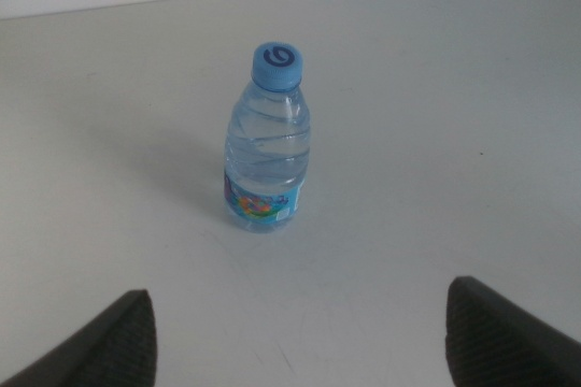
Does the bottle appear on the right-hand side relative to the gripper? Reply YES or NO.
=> NO
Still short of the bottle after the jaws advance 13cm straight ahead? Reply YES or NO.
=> YES
